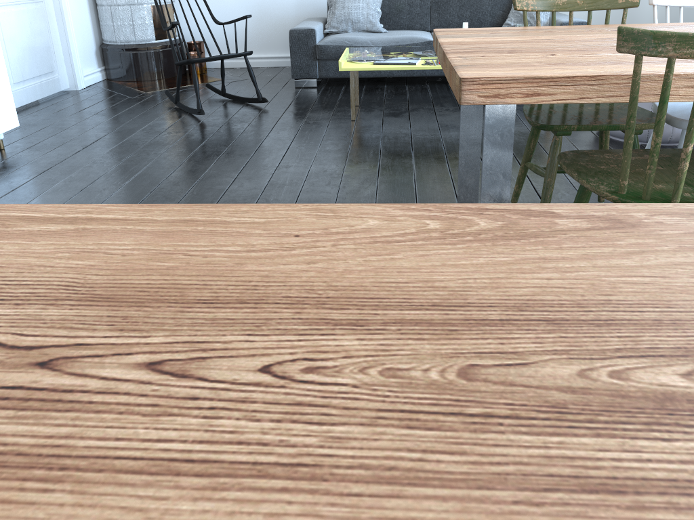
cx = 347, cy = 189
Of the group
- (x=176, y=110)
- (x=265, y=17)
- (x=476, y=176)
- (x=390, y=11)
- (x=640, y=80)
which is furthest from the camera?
(x=265, y=17)

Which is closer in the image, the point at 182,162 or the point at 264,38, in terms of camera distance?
the point at 182,162

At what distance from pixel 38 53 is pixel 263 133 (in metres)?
2.35

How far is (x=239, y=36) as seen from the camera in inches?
237

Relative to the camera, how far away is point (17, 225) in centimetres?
20

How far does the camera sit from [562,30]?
2080mm

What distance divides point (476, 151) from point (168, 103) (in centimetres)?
305

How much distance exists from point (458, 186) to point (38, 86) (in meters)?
3.88

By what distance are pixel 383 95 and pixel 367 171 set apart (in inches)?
69.7

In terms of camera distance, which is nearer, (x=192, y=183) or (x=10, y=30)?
(x=192, y=183)

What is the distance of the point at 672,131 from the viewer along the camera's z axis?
3.11 meters

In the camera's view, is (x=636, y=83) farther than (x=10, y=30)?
No

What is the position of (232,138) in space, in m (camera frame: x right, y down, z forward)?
(-0.69, -0.30, 3.58)

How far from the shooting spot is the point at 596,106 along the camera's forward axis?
2.17 m

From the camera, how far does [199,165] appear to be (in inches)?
122

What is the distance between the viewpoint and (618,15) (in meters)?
5.67

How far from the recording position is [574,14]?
5690 mm

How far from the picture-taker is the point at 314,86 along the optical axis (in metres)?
4.97

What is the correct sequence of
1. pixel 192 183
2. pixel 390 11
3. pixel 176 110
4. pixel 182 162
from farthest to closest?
pixel 390 11 > pixel 176 110 > pixel 182 162 > pixel 192 183

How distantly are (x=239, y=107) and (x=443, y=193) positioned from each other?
221 centimetres

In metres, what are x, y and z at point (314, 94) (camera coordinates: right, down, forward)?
(-0.26, -0.75, 4.72)

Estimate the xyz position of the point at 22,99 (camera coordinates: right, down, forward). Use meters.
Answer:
(-2.48, -0.68, 4.55)

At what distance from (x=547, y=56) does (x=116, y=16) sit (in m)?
4.75
